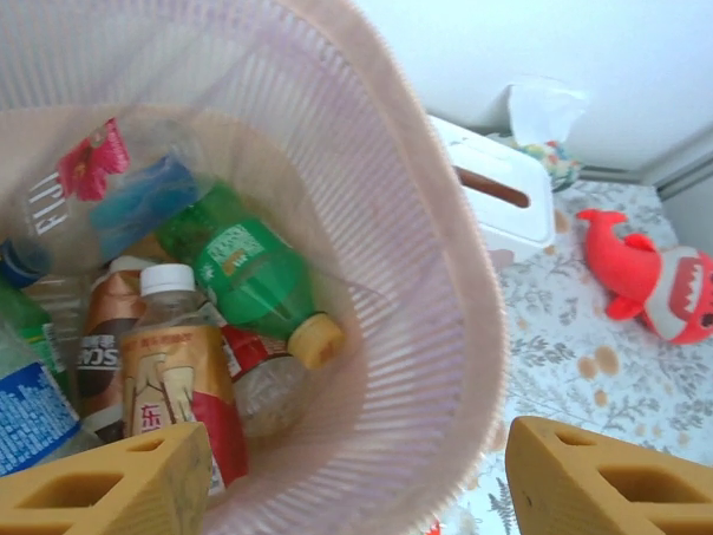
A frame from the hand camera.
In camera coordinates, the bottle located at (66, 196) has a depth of 10.0 inches.
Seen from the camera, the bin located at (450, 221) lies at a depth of 7.5 inches.
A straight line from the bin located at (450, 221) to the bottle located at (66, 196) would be 8.3 inches long.
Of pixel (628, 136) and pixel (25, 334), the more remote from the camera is pixel (628, 136).
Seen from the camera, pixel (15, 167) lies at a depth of 9.8 inches.
